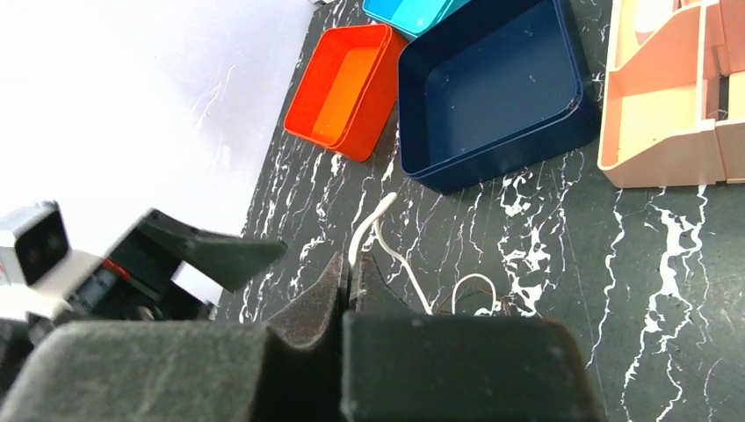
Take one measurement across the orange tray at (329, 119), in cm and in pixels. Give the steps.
True size ≈ 20.3 cm
Edge pixels: (324, 146), (376, 24)
Apparent size = √((376 - 324)² + (146 - 24)²) = 133 px
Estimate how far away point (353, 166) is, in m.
0.570
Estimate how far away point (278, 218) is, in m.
0.690
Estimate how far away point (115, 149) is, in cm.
66.0
